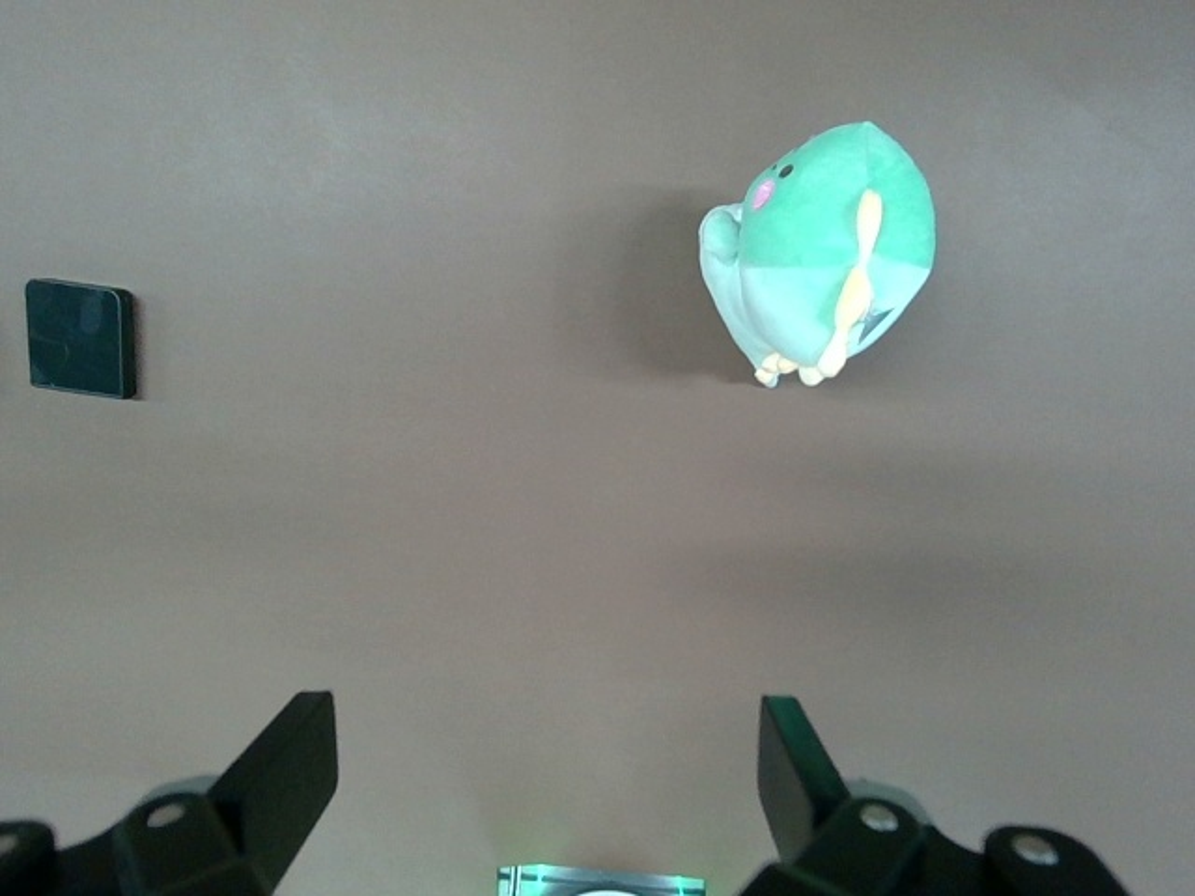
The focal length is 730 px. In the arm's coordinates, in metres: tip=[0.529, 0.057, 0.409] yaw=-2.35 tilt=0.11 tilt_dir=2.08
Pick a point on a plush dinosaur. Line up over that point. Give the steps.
Plush dinosaur: pixel (815, 262)
Going straight down, the gripper lands at: (598, 413)
Gap right in the picture: about 0.115 m
Gap up in the picture: about 0.107 m
Picture right, in the arm's axes = (cos(yaw), sin(yaw)) = (cos(-2.35), sin(-2.35)) = (-0.703, -0.711)
Picture up, in the arm's axes = (-sin(yaw), cos(yaw)) = (0.711, -0.703)
Move = gap right * picture right + gap up * picture up = 0.115 * (-0.703, -0.711) + 0.107 * (0.711, -0.703) = (-0.005, -0.157) m
Goal = tip + move = (0.529, 0.057) + (-0.005, -0.157) = (0.524, -0.100) m
Length of the move = sqrt((-0.005)^2 + (-0.157)^2) = 0.157 m
Already lined up (within 0.02 m)? 0.157 >= 0.02, so no
